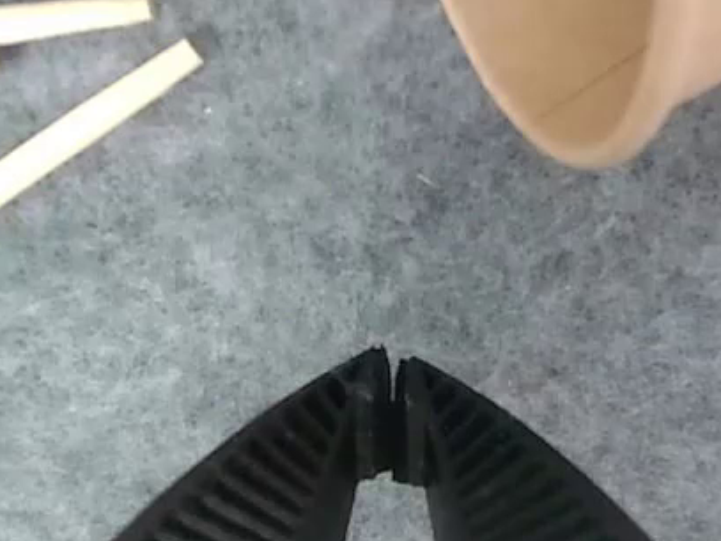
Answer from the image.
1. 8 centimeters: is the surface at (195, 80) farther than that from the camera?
Yes.
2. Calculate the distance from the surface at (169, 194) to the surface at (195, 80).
Approx. 1.8 centimeters.
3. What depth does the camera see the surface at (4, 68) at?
Approx. 12.9 centimeters.
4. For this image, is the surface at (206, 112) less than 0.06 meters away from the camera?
No.
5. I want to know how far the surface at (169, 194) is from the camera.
Approx. 13.1 centimeters.
